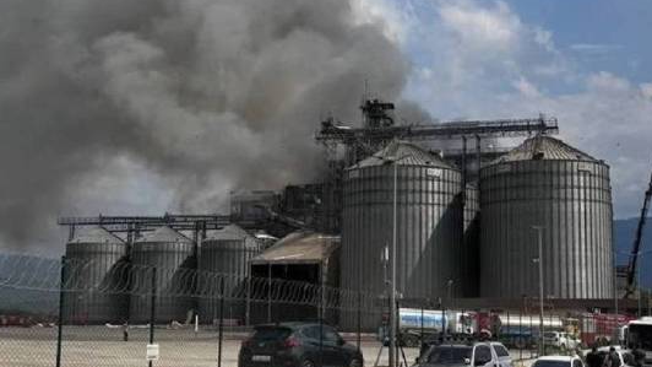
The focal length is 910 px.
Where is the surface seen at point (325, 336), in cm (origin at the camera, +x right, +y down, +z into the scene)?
(-1, 391, 2325)

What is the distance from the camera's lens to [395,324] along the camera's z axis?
2670 centimetres

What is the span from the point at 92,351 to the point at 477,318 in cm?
3327

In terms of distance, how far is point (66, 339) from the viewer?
39.8 metres

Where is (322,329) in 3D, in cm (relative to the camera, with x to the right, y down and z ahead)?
(-8, 370, 2307)

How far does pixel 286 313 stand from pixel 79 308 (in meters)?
27.2

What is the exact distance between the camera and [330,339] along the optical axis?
23.6 metres

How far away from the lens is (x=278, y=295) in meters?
24.1

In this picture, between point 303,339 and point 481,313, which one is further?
point 481,313

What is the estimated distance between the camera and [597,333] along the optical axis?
194 ft

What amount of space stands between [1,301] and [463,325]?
47407mm

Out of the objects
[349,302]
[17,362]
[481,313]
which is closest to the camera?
[17,362]

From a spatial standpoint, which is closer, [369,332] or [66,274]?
[66,274]

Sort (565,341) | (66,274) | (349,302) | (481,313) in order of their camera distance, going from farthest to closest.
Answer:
(481,313) > (565,341) > (349,302) > (66,274)

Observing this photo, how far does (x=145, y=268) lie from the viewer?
57.1 ft

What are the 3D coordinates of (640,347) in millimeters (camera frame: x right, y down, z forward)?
(16469, 8604, 47388)

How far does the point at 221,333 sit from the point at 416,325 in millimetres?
47938

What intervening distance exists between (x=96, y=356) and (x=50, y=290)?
22.1 meters

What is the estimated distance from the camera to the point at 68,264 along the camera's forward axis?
1344cm

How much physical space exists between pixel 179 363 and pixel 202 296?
1502cm

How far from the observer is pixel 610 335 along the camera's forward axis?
200ft

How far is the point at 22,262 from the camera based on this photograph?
12.5m
